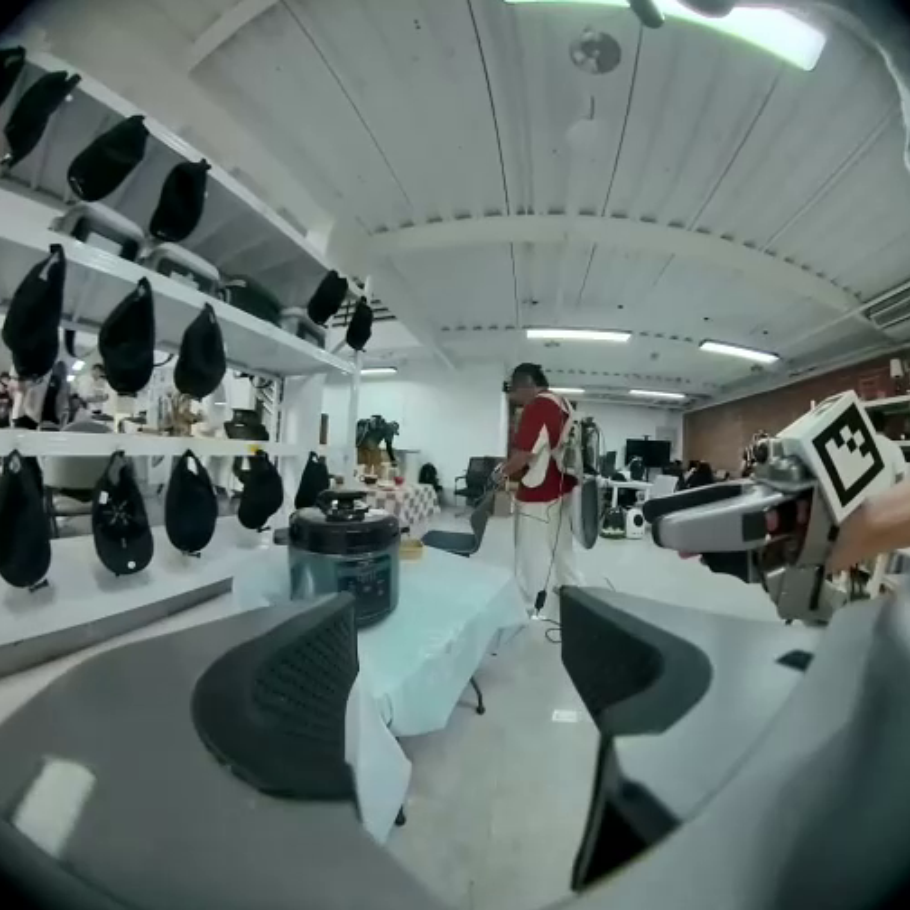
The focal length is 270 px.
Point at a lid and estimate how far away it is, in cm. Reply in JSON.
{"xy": [342, 524], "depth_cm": 51.4}
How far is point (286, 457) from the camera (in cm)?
154.4
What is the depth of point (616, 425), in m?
4.90
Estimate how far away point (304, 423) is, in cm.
157.6
